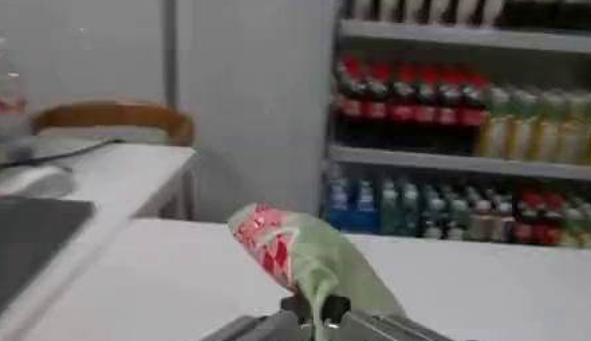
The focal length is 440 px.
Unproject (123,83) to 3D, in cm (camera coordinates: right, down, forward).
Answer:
(-73.3, -36.7, 189.5)

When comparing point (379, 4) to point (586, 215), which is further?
point (586, 215)

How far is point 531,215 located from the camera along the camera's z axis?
1.375m

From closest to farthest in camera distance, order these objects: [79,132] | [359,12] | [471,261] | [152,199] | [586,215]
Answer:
[471,261]
[152,199]
[359,12]
[586,215]
[79,132]

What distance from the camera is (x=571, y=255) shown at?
1.988 ft

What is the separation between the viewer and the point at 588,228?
4.598 ft

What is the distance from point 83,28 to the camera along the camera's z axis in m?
1.833

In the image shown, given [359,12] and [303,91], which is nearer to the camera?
[359,12]

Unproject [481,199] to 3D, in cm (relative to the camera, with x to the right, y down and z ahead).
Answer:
(60.4, 9.5, 144.0)

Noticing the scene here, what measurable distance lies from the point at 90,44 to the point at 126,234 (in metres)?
1.541

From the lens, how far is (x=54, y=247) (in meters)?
0.521

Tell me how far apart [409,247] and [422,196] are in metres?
0.886

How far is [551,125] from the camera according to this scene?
4.338 feet

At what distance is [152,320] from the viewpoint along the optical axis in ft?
1.367

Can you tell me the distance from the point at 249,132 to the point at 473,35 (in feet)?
3.247

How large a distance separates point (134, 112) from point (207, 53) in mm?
411

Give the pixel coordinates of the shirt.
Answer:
(307, 265)

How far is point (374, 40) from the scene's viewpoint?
1.572 metres
